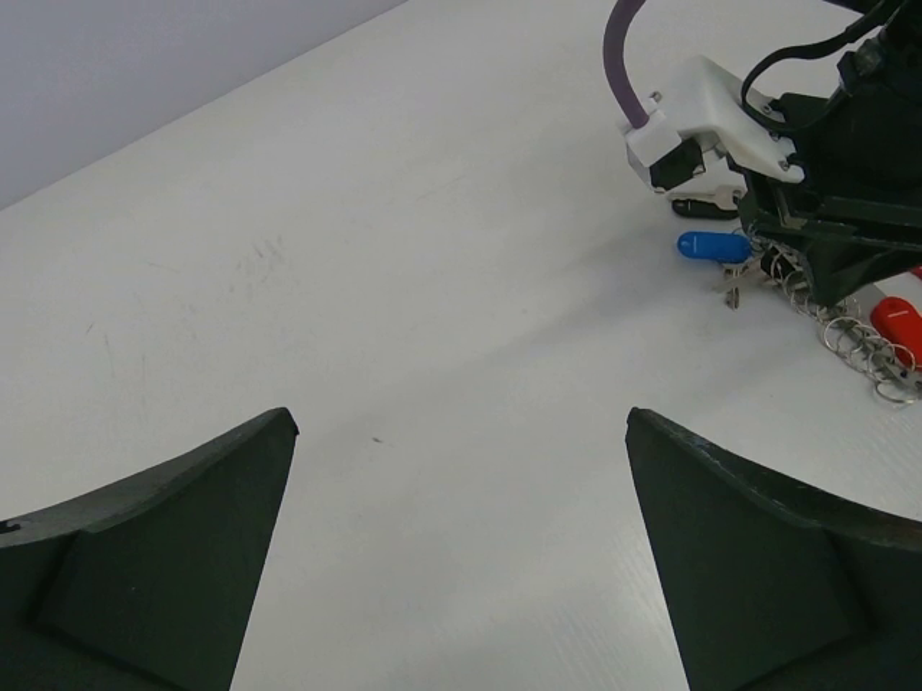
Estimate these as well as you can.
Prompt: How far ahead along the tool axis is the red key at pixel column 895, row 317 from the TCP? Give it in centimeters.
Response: 14.8 centimeters

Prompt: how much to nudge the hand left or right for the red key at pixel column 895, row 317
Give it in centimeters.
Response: 26.8 centimeters right

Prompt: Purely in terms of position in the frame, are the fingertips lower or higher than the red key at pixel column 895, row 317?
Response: lower

